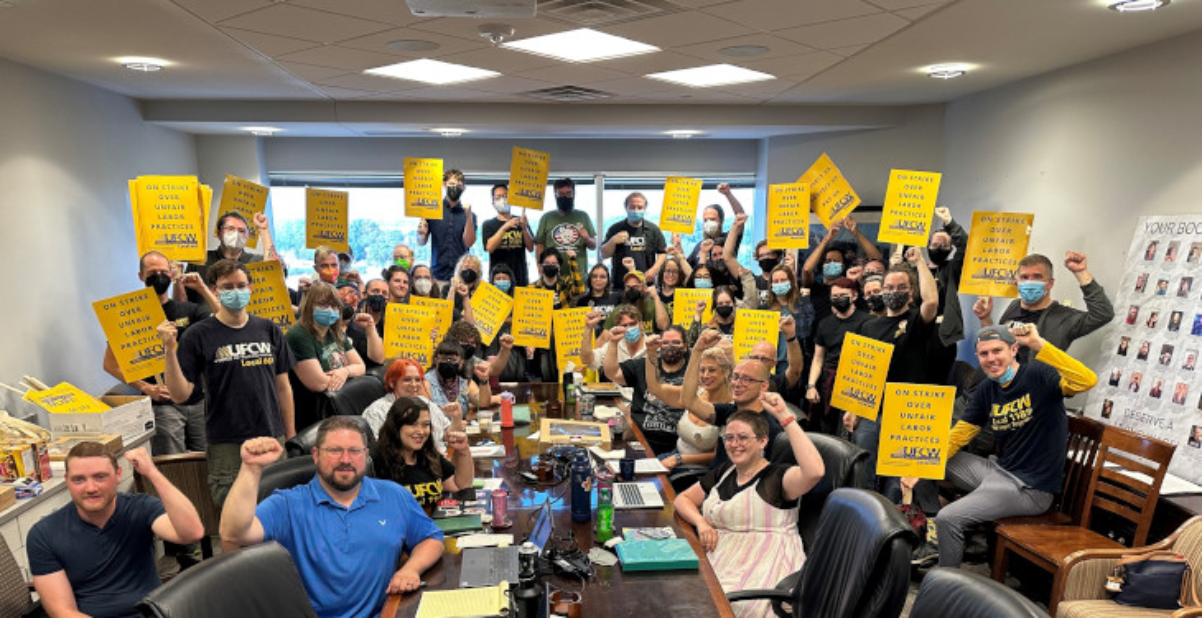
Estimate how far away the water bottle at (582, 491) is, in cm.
315.4
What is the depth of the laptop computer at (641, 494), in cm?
343.9
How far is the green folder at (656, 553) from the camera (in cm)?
277.1
